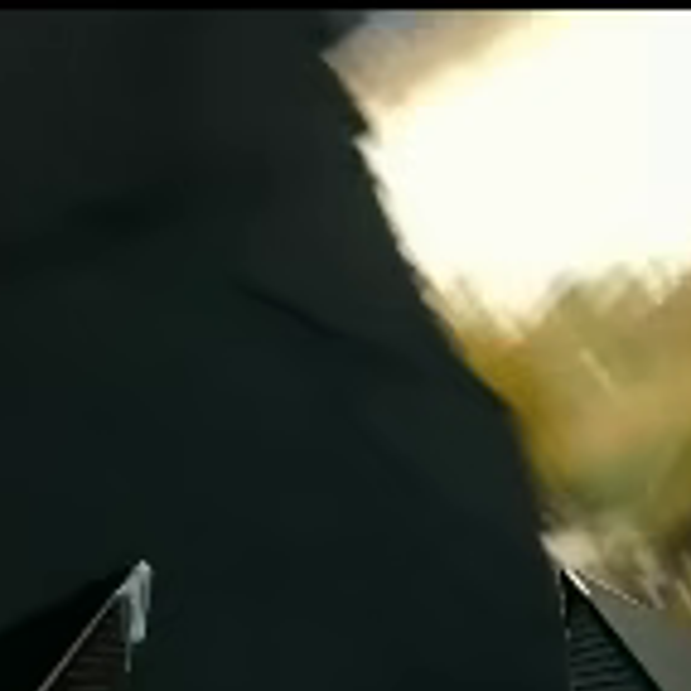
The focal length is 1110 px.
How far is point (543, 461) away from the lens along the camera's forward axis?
30.2 cm

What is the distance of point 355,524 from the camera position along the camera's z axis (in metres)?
0.31

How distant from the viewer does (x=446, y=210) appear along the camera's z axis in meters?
0.30

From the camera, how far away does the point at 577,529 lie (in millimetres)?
303

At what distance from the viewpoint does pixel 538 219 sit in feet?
0.95

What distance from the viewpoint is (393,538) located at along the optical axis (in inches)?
12.24
